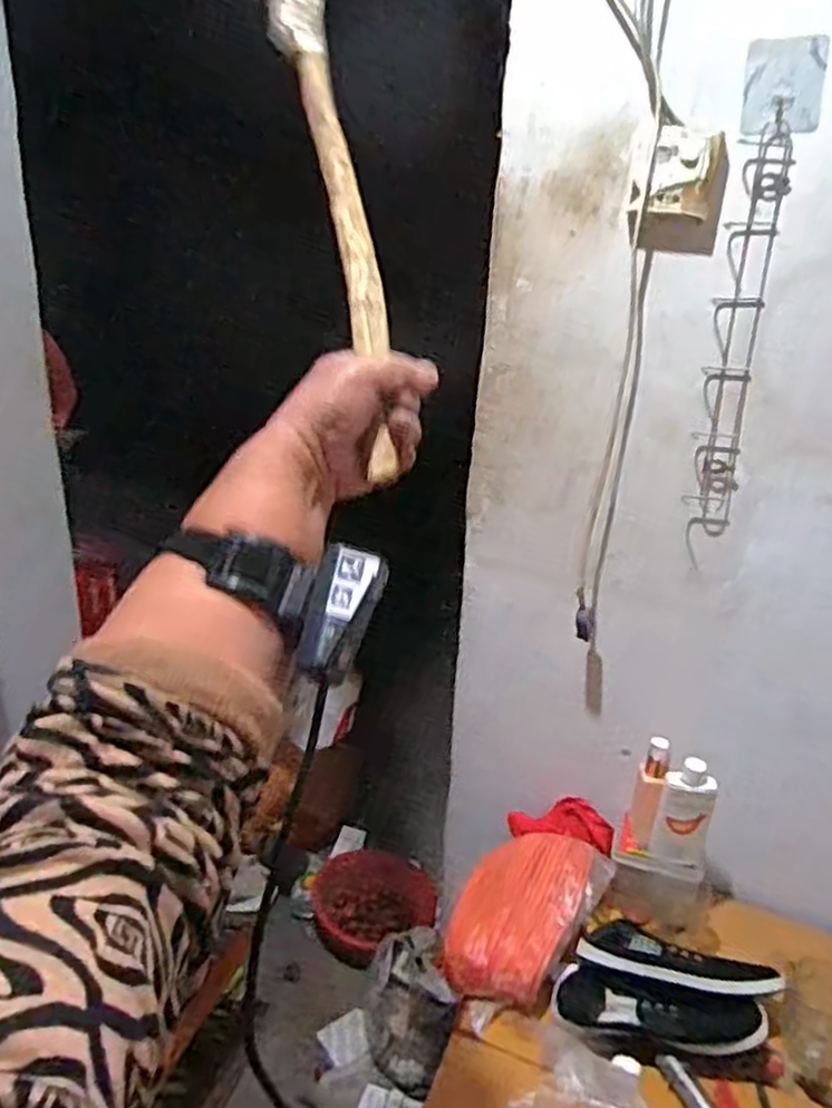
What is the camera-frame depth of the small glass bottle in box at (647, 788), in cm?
106.0
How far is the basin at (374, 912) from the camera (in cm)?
156.5
